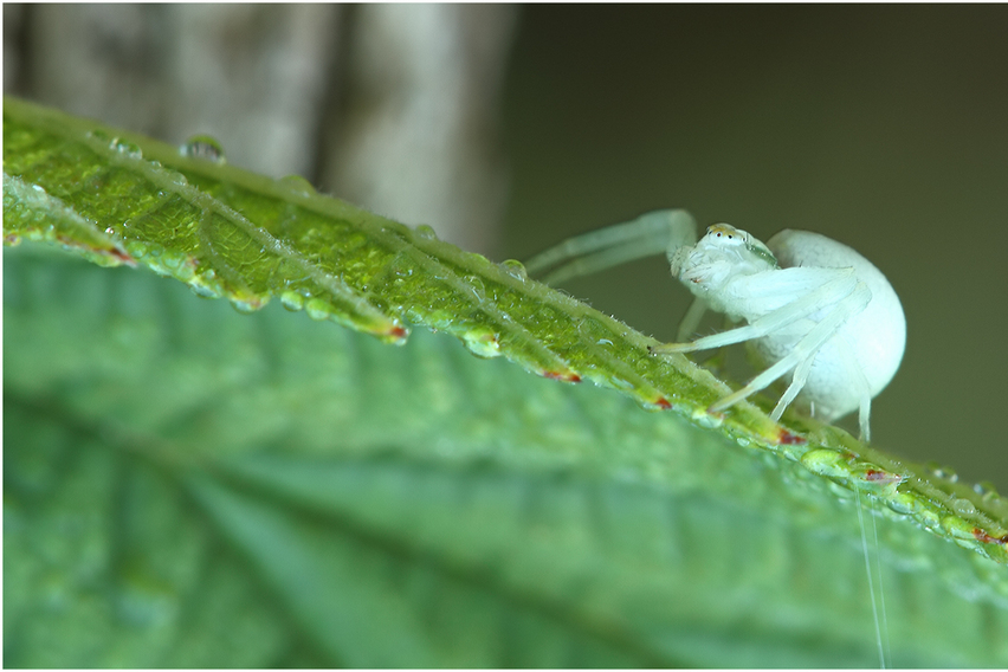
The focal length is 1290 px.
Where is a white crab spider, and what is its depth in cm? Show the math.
Location: (774, 298)
Endpoints: (572, 238), (898, 362)
Size in the image = √((898 − 572)² + (362 − 238)²) = 349 px
Actual size ≈ 1.3 cm
Distance from the camera = focal length × actual size / size in the image = 1290 × 1.3 / 349 = 4.8 cm
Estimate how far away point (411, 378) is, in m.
0.04
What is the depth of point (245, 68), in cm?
6.1
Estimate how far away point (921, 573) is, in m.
0.04
